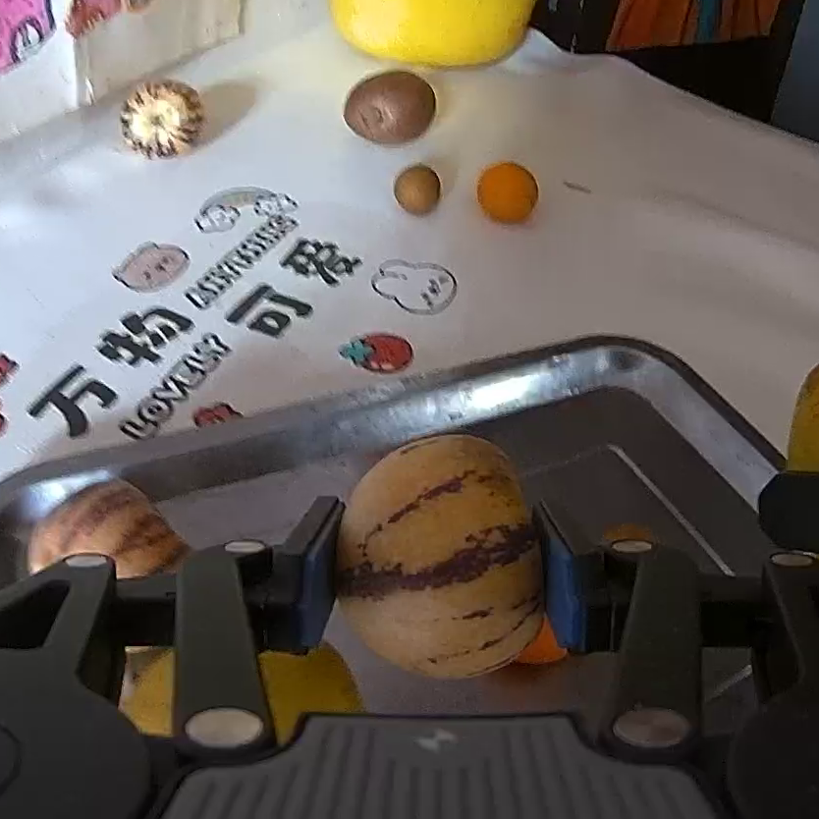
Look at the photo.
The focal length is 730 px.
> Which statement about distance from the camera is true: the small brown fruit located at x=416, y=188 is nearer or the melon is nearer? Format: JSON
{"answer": "the melon is nearer"}
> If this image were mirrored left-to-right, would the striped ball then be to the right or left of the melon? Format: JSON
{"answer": "right"}
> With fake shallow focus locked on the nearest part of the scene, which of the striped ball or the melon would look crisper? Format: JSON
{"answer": "the melon"}
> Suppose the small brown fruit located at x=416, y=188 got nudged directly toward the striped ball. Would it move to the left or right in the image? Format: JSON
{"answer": "left"}
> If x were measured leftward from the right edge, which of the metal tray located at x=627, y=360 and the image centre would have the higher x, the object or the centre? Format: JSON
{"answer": "the centre"}
